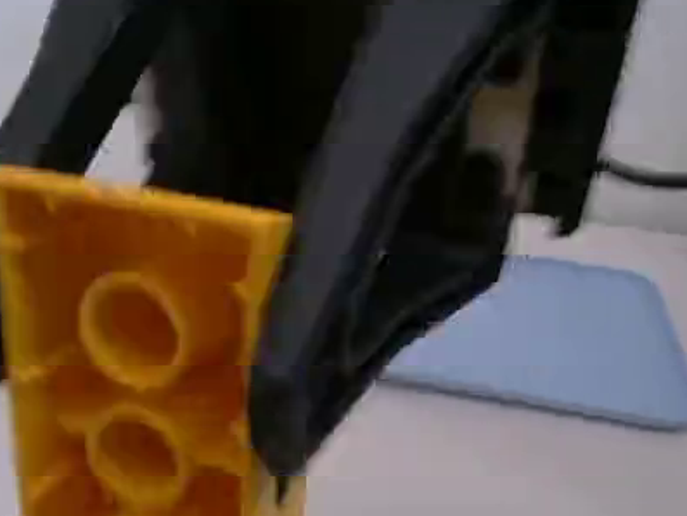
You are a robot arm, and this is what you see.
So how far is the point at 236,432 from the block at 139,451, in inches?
~0.6 in
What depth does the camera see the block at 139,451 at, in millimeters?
Roughly 86 mm from the viewpoint.
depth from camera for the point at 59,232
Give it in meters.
The depth is 0.078 m.
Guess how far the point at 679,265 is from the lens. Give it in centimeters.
Somewhere near 79.1 cm.
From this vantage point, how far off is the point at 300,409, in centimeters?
7.3 cm or so.
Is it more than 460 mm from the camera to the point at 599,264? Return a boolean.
True
